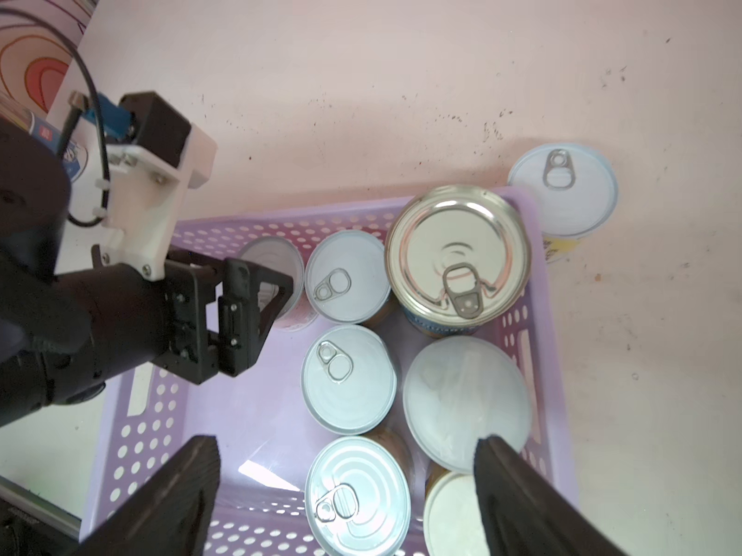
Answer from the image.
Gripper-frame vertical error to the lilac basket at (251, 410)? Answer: Down: 165 millimeters
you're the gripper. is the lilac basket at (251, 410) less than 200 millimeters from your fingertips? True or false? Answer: False
